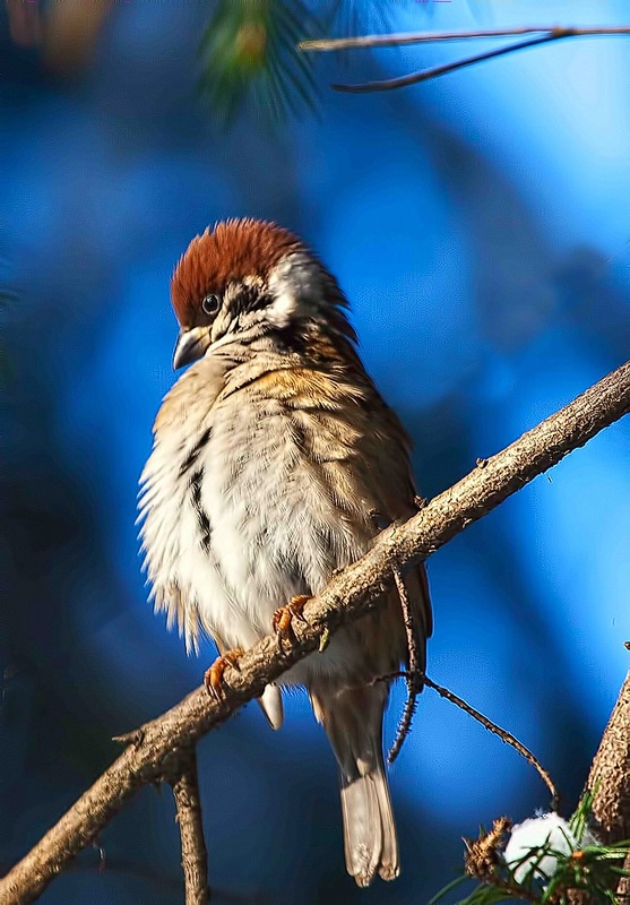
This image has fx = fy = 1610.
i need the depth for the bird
roughly 32.2 centimeters
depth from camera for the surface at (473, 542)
roughly 39.9 centimeters
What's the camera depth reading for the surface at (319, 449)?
roughly 32.3 centimeters
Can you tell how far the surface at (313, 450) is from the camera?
roughly 32.3 centimeters
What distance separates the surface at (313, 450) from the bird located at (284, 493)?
roughly 1.0 centimeters
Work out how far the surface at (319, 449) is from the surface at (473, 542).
roughly 8.8 centimeters
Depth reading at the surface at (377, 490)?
roughly 33.0 centimeters
